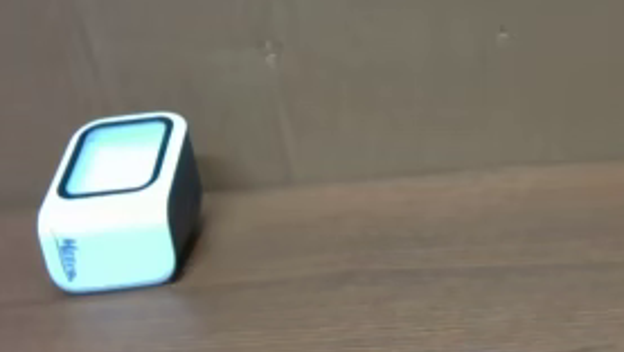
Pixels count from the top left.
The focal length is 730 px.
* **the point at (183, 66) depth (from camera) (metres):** 0.648
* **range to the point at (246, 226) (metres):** 0.606
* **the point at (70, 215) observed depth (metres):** 0.532
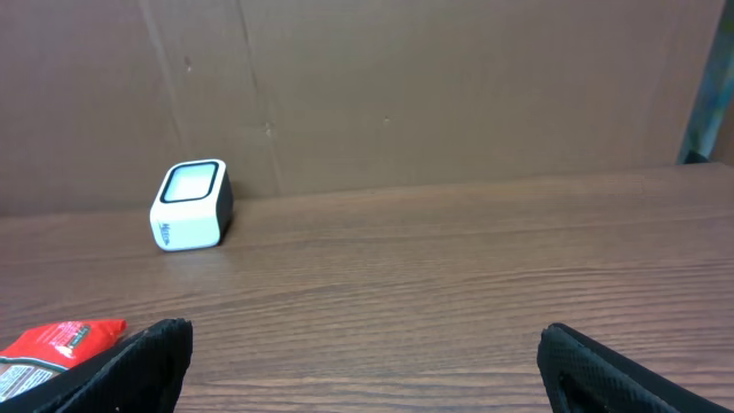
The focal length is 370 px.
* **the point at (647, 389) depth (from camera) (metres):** 0.061
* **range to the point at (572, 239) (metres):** 0.449
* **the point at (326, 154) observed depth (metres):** 0.623
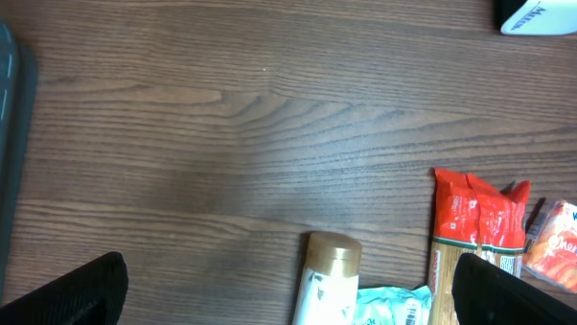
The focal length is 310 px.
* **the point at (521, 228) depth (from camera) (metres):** 0.281
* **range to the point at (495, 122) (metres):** 0.322
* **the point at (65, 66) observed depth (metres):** 0.306
